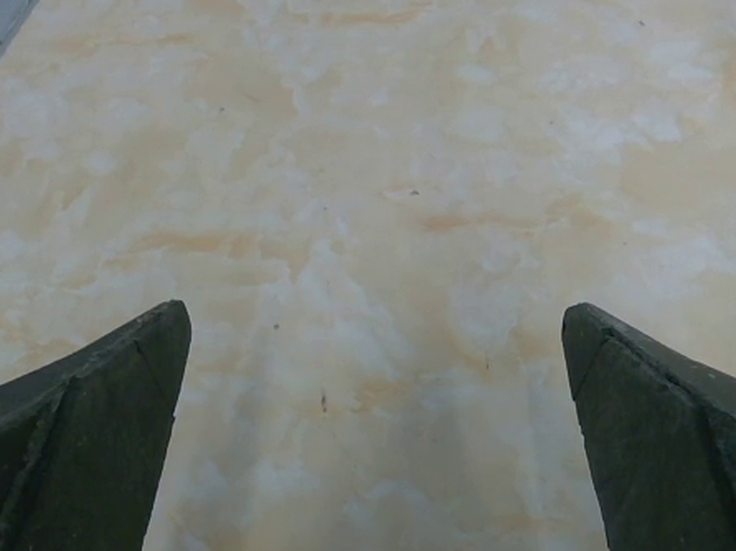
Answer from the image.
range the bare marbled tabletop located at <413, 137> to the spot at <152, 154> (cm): 11.7
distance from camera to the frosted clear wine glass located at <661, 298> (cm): Not found.
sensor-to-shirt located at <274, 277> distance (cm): Not in view.
